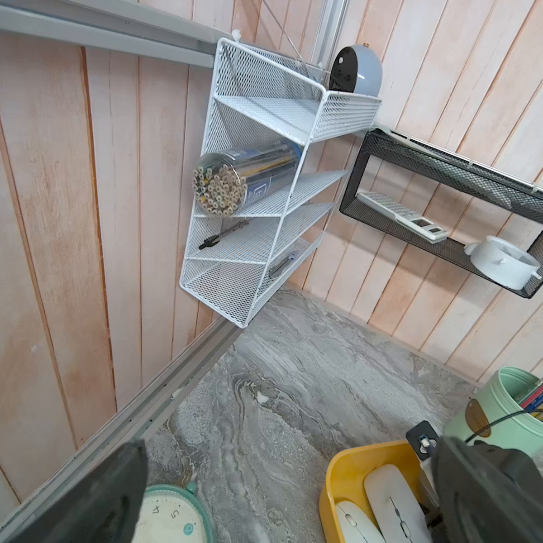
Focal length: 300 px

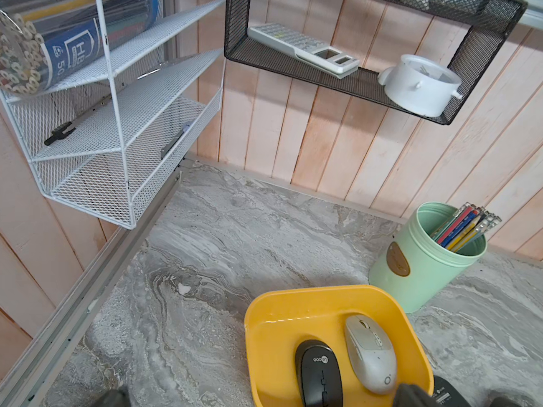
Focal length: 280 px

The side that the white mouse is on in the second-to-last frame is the right.
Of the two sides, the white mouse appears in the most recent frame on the right.
